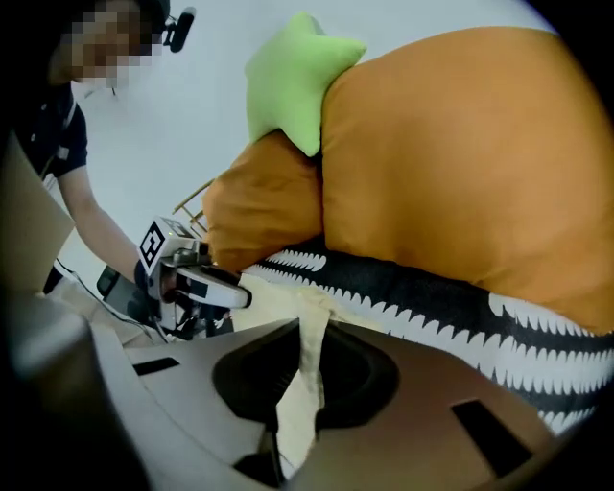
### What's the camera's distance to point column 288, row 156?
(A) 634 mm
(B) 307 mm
B

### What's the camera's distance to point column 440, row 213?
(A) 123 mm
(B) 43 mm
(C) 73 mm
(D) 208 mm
A

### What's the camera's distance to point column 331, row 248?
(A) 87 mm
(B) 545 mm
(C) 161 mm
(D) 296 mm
D

